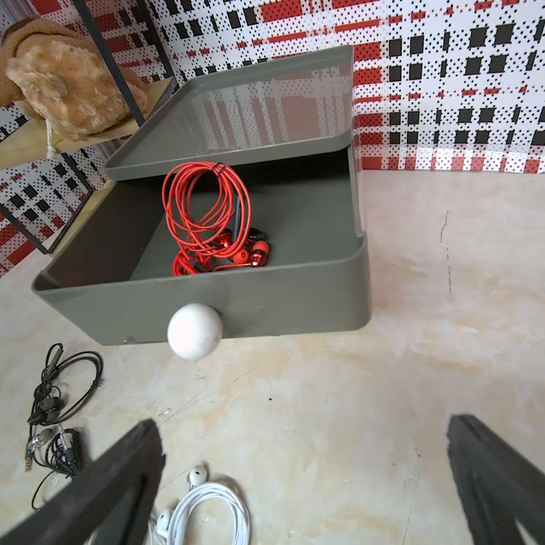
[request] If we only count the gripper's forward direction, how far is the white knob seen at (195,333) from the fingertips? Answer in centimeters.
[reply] About 6.6 centimeters along the axis.
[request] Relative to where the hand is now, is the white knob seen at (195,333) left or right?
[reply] Pretty sure it's left.
